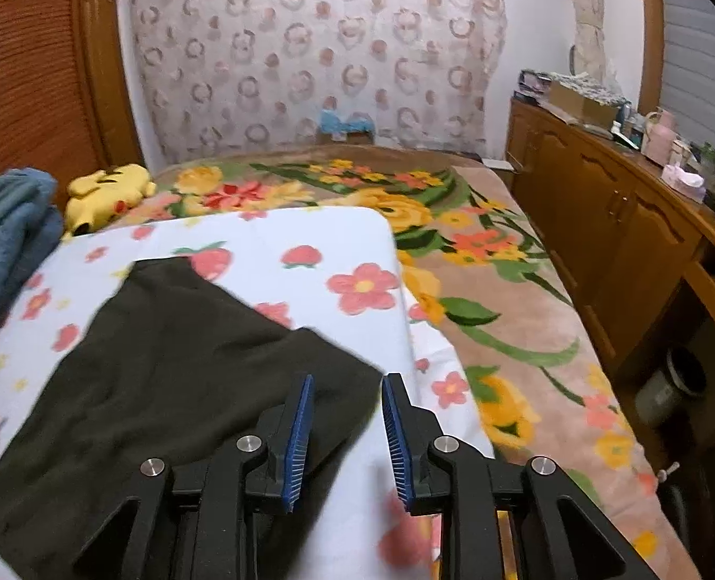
> distance camera the spot at (381, 200)
No need to be exact.
88 cm
> distance camera the spot at (452, 491)
No need to be exact.
6 cm
> distance camera the spot at (256, 185)
No need to be exact.
100 cm
> distance camera the spot at (279, 173)
No need to be exact.
108 cm
> distance camera the spot at (189, 133)
No need to be exact.
179 cm
> distance camera the spot at (462, 253)
No need to be exact.
64 cm
